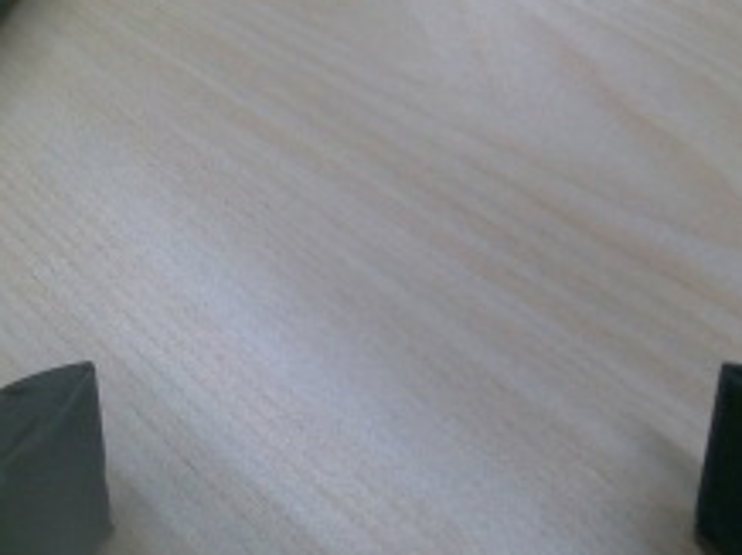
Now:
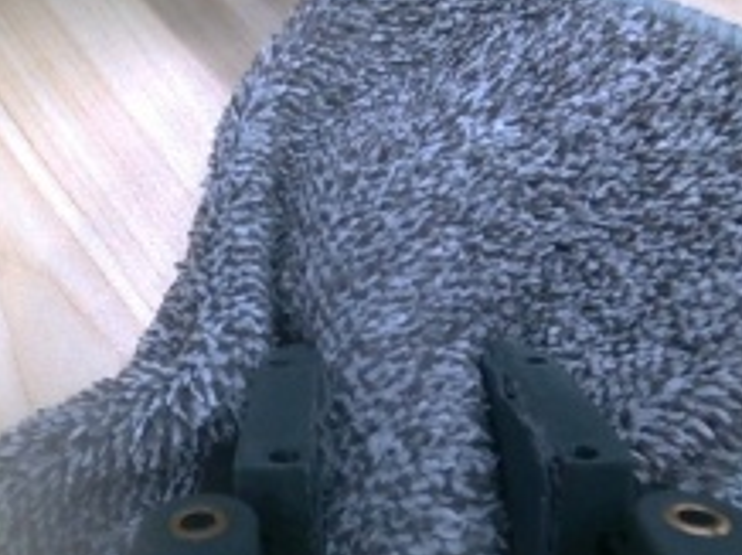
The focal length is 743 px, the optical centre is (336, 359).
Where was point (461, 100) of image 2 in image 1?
out of view
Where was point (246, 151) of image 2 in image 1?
out of view
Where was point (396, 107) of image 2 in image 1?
out of view
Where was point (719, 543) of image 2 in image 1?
on the gripper
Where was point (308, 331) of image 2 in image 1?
out of view
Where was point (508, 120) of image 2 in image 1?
out of view
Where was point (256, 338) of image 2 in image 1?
out of view
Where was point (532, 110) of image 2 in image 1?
out of view
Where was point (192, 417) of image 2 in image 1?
out of view
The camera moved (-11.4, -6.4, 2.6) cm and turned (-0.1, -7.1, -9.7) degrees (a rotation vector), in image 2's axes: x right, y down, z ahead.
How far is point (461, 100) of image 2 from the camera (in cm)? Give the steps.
Match in image 1: out of view, so can't triangulate
Depth ≈ 13.1 cm
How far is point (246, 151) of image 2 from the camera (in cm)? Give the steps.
Match in image 1: out of view, so can't triangulate
Depth ≈ 11.9 cm
